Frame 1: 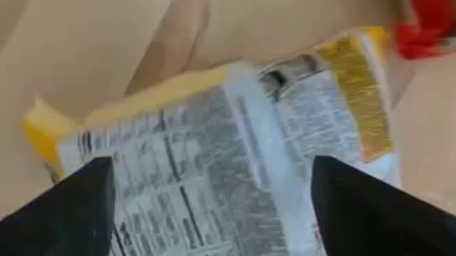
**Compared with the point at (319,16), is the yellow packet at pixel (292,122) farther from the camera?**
no

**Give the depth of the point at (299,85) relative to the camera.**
Roughly 13.1 centimetres.

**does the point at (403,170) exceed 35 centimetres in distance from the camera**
no

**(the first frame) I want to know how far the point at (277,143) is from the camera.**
Around 12.4 centimetres.

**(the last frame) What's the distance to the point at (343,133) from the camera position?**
The depth is 13.1 centimetres.

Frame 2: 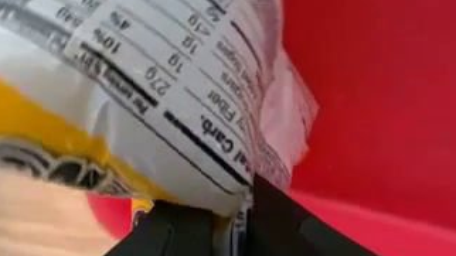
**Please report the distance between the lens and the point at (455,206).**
Around 17.2 centimetres.

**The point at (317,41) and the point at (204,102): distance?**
It comes to 11.0 centimetres.

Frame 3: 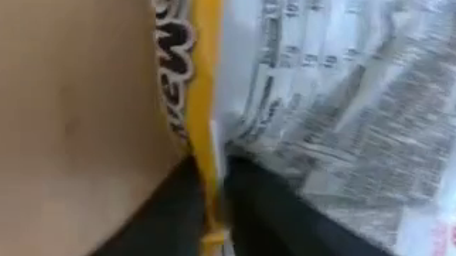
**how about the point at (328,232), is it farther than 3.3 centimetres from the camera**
yes

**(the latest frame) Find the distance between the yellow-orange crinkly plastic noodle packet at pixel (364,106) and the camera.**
The yellow-orange crinkly plastic noodle packet at pixel (364,106) sits about 9.8 centimetres away.

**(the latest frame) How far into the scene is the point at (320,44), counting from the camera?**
8.8 centimetres or so.

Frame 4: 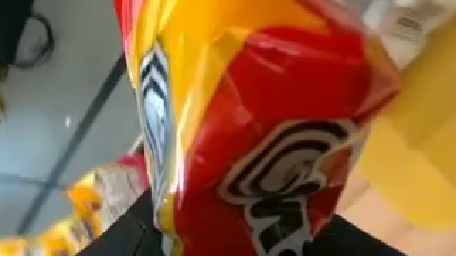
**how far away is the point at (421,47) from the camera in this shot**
I'd say 26.6 centimetres.

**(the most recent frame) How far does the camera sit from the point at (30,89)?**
Close to 225.5 centimetres.

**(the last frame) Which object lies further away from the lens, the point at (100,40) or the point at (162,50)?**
The point at (100,40), it's more distant.

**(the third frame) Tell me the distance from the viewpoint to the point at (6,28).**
Around 8.0 centimetres.

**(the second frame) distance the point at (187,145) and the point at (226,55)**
Around 1.9 centimetres.

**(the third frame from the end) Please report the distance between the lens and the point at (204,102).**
8.2 centimetres, roughly.

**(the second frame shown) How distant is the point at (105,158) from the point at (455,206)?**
Roughly 13.8 centimetres in a straight line.

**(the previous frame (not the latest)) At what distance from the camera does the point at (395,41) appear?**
9.3 centimetres.

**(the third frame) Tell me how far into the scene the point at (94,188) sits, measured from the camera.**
About 10.5 centimetres.

